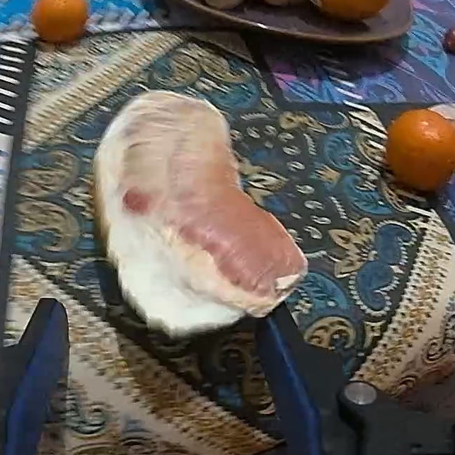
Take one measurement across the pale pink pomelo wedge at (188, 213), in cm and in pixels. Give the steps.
True span ≈ 4.5 cm
Edges: (108, 260), (241, 183)
Span in pixels = √((241 - 108)² + (260 - 183)²) = 154 px
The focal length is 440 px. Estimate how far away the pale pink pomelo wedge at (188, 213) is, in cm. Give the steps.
Distance = focal length × true span / span in pixels = 440 × 4.5 / 154 = 12.9 cm
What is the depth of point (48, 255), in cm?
14.9
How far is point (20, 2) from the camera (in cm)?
26.1
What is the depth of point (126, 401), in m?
0.120
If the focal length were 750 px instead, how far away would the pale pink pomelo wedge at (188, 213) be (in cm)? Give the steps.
Distance = focal length × true span / span in pixels = 750 × 4.5 / 154 = 21.9 cm
